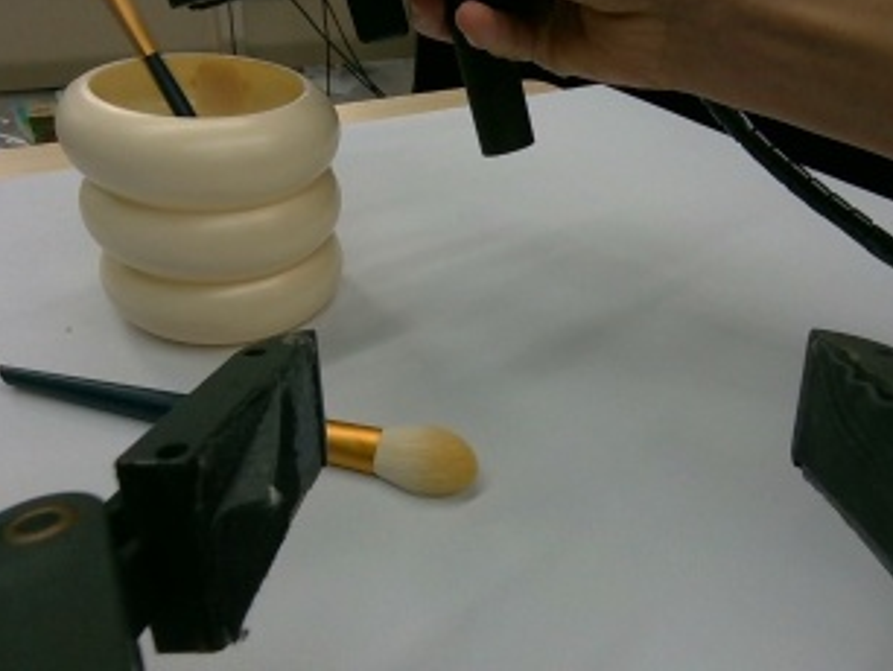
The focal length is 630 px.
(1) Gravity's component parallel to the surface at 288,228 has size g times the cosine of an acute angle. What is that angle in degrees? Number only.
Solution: 8
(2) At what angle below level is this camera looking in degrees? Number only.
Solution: 38
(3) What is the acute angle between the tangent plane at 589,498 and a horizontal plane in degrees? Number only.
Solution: 0
